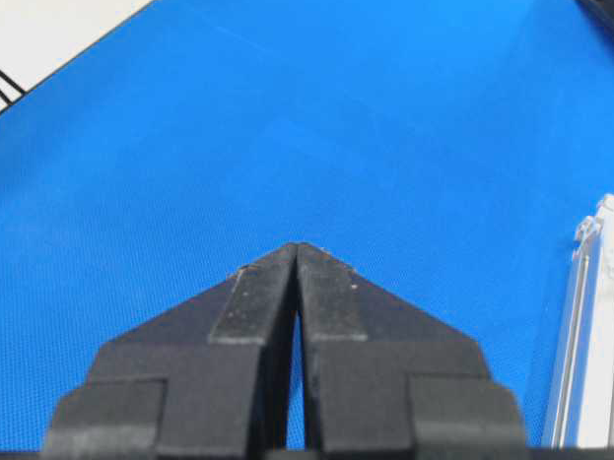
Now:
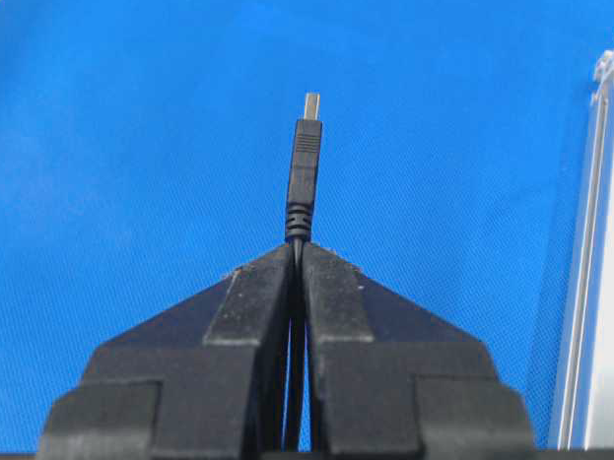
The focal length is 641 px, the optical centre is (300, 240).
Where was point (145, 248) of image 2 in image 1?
[154, 311]
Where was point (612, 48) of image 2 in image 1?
[593, 215]
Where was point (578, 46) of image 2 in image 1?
[561, 211]
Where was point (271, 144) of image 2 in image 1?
[285, 242]
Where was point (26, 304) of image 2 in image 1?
[29, 342]
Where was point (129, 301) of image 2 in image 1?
hidden
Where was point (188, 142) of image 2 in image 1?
[210, 227]
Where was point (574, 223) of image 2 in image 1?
[553, 358]
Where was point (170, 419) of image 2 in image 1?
on the gripper
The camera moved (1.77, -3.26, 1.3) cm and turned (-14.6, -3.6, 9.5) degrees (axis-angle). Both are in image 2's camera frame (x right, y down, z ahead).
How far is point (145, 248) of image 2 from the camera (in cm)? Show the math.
Same point in image 1: (154, 311)
Lens distortion: small
Corrected for the turn = (154, 311) rotated by (14.6, 3.6, -9.5) degrees = (196, 167)
Disparity in y = 167 - 248 = -81 px
Pixels from centre = 167 - 240 = -73 px
Depth = (focal length * move down - pixels from centre * move ahead) / disparity = (641 * (-3.26) - (-73) * 1.3) / (-81) = (-2089.66 - (-94.9)) / (-81) = -1994.76 / (-81) = 24.6 cm
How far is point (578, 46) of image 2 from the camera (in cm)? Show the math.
Same point in image 1: (561, 211)
Lens distortion: small
Corrected for the turn = (561, 211) rotated by (14.6, 3.6, -9.5) degrees = (602, -12)
Disparity in y = -12 - 46 = -58 px
Pixels from centre = -12 - 240 = -252 px
Depth = (focal length * move down - pixels from centre * move ahead) / disparity = (641 * (-3.26) - (-252) * 1.3) / (-58) = (-2089.66 - (-327.6)) / (-58) = -1762.06 / (-58) = 30.4 cm
